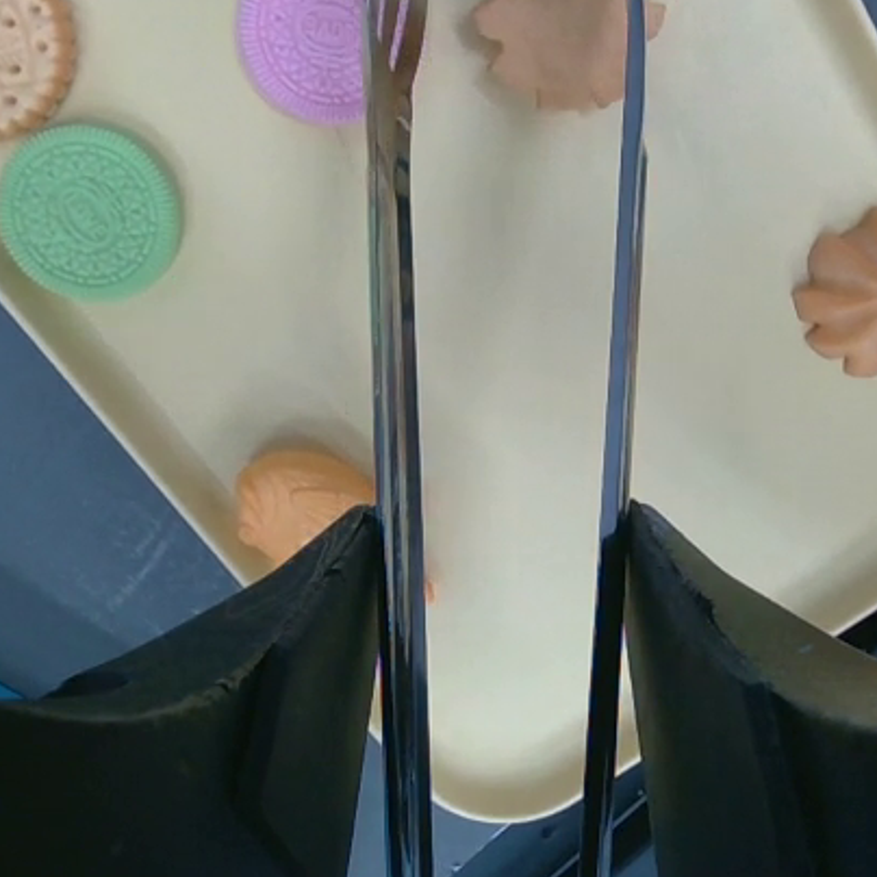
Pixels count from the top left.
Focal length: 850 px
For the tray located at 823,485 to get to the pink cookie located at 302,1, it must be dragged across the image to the left.
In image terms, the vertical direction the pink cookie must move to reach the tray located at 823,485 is down.
